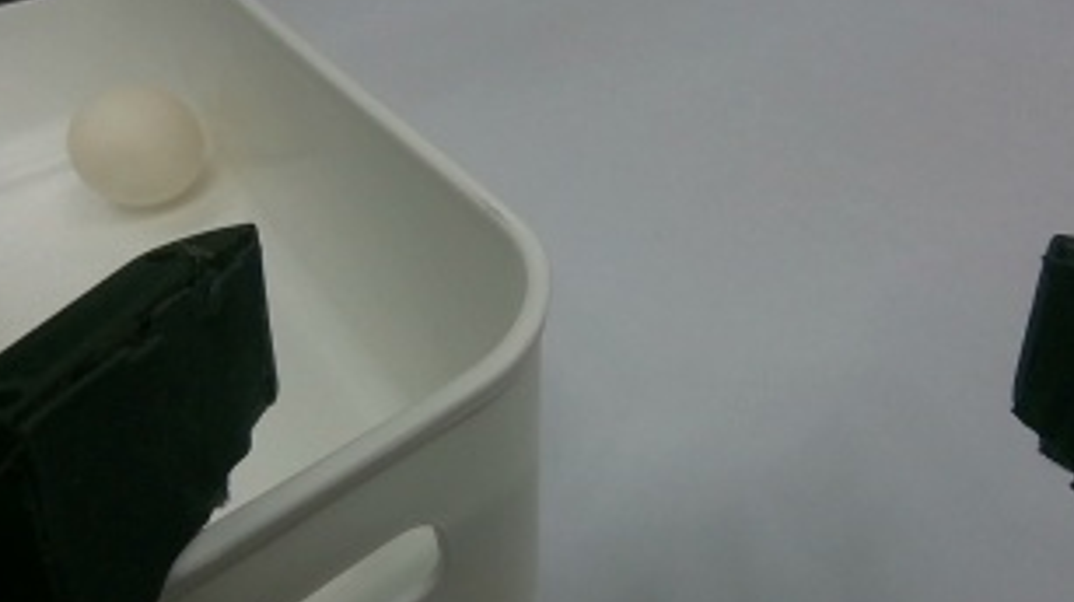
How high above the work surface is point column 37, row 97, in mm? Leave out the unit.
20

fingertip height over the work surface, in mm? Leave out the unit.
85

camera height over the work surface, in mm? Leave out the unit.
166

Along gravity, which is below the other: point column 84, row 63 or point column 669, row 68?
point column 669, row 68

